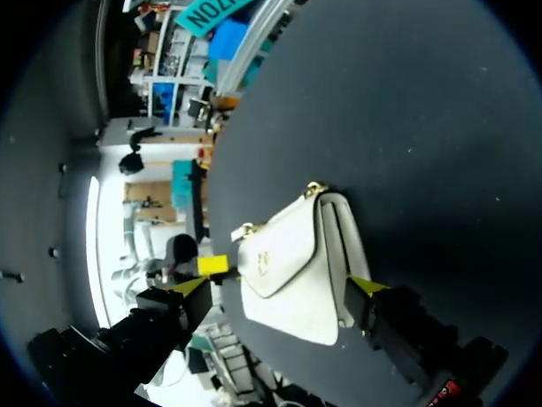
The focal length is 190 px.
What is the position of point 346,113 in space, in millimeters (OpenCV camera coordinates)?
(79, -95, 171)

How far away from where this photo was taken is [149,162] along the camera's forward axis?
270.0cm

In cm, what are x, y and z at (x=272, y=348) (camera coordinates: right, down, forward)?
(0.0, 31.3, 31.8)

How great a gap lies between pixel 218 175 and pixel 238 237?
0.368 m

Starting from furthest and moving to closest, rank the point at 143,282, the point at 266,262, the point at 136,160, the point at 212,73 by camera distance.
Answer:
the point at 136,160 → the point at 212,73 → the point at 143,282 → the point at 266,262

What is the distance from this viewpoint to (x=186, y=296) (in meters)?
0.080

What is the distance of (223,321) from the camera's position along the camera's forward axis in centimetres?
168.4

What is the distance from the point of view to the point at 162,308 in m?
0.064

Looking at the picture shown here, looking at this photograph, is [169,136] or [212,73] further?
[169,136]

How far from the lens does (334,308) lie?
116 millimetres

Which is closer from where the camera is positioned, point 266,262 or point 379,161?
point 379,161

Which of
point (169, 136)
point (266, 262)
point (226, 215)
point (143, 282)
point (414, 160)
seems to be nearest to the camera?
point (414, 160)

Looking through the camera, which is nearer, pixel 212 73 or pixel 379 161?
pixel 379 161

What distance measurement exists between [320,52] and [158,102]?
3.535 meters

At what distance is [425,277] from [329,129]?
178mm

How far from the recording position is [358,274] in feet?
0.464

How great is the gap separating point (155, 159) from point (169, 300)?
3.783 metres

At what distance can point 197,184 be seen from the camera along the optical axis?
1414mm

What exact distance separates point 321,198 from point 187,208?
1.795 metres

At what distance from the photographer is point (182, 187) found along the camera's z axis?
1355mm

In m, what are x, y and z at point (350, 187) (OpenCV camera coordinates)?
(0.078, -0.016, 0.173)

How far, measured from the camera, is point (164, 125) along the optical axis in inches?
118.26

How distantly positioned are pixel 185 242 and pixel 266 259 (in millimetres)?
215
